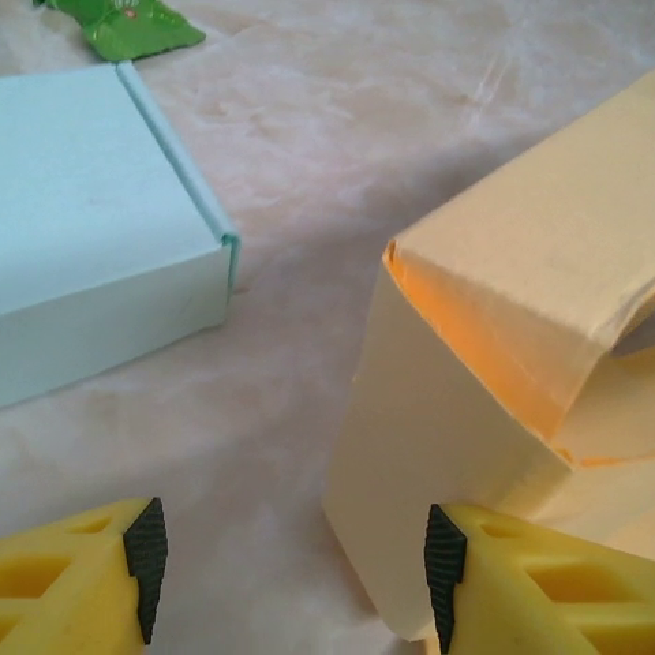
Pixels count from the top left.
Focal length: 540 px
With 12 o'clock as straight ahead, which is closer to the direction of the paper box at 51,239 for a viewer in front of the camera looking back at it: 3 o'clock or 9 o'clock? 3 o'clock
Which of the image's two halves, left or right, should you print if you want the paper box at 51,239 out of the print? Right
